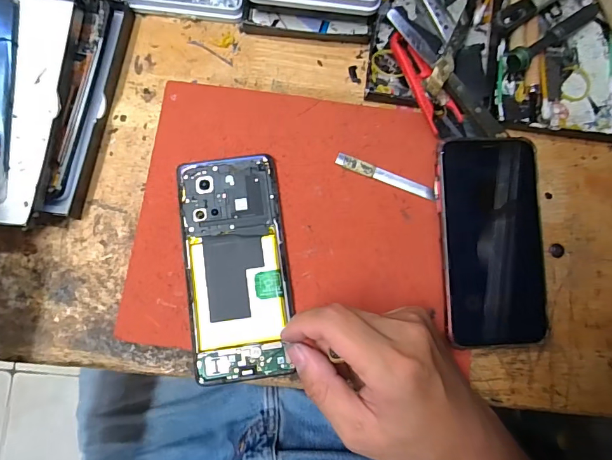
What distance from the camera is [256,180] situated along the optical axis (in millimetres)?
307

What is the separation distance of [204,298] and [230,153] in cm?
11.2

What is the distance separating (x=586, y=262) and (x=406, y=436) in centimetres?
19.6

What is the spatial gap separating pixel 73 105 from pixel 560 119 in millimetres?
374

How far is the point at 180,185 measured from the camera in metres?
0.306

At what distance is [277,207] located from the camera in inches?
12.04

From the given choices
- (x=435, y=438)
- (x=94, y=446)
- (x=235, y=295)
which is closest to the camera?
(x=435, y=438)

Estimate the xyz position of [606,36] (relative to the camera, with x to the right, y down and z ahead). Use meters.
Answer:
(0.241, -0.155, 0.328)

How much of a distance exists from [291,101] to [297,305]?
15.8cm

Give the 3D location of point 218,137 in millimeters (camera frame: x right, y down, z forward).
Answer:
(-68, -72, 318)

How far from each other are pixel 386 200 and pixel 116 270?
0.211 meters

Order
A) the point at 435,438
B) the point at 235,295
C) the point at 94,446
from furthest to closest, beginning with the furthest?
the point at 94,446
the point at 235,295
the point at 435,438

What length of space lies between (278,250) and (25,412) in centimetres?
101.2

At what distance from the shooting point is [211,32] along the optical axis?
0.336 metres

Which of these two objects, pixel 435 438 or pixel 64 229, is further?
pixel 64 229

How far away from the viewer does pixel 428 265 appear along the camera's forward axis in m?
0.300

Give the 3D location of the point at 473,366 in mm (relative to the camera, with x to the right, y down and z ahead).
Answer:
(122, 99, 297)

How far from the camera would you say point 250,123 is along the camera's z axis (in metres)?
0.320

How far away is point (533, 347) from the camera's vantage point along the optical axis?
0.965 ft

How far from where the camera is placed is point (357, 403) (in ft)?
0.787

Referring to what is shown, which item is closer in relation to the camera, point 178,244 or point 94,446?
point 178,244

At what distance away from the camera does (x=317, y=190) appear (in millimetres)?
313

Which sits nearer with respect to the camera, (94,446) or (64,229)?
(64,229)
